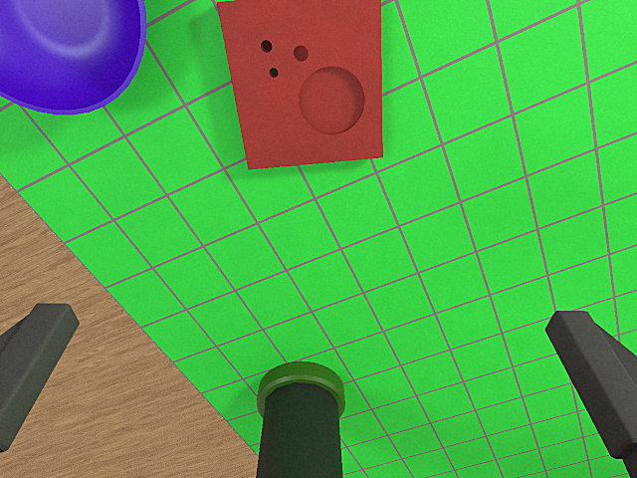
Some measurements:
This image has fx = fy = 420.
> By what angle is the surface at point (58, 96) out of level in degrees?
59 degrees.
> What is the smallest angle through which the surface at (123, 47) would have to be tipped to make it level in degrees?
40 degrees.
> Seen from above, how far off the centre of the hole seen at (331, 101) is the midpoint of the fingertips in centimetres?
1.2cm.
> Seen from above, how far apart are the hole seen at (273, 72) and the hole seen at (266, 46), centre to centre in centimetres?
1.6cm.
